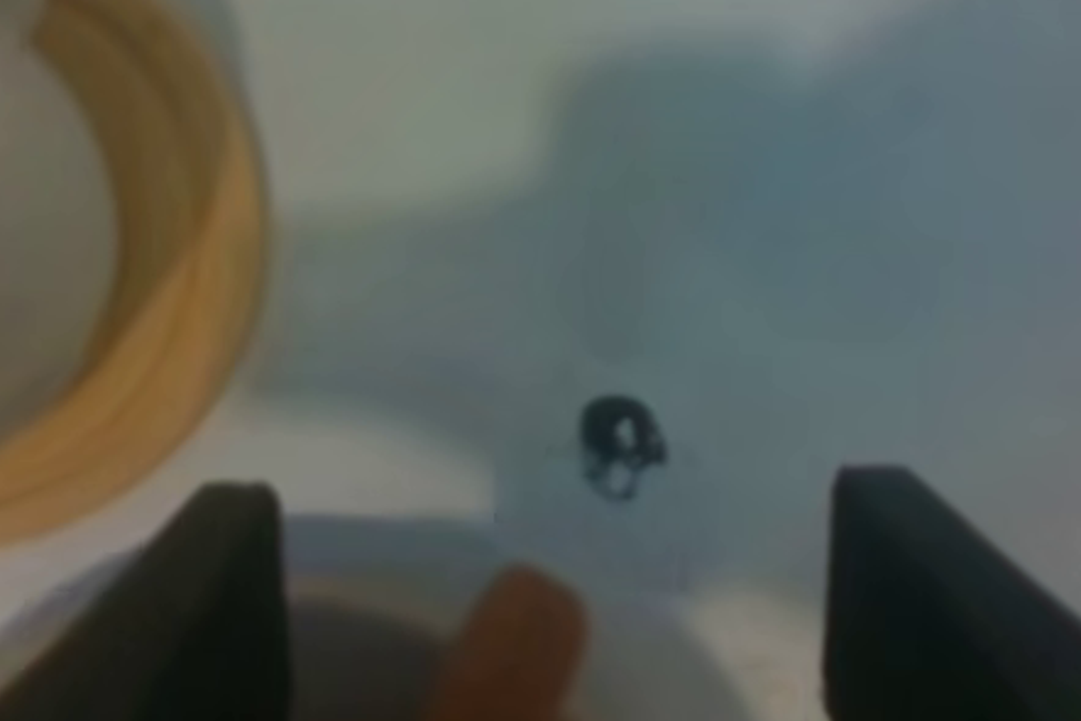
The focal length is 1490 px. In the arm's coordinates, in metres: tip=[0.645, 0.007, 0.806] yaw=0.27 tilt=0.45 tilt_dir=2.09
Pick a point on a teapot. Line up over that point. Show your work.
Teapot: at (519, 658)
Going straight down, the gripper lands at: (555, 445)
Gap right in the picture ≈ -0.004 m
Gap up in the picture ≈ -0.022 m
Picture right, in the arm's axes = (cos(yaw), sin(yaw)) = (cos(0.27), sin(0.27)) = (0.964, 0.267)
Picture up, in the arm's axes = (-sin(yaw), cos(yaw)) = (-0.267, 0.964)
Move = gap right × picture right + gap up × picture up = -0.004 × (0.964, 0.267) + (-0.022) × (-0.267, 0.964) = (0.002, -0.022) m
Goal = tip + move = (0.645, 0.007) + (0.002, -0.022) = (0.647, -0.015) m
Length of the move = √(0.002² + (-0.022)²) = 0.022 m
Lined up before moving (within 0.02 m)? 0.022 ≥ 0.02, so no
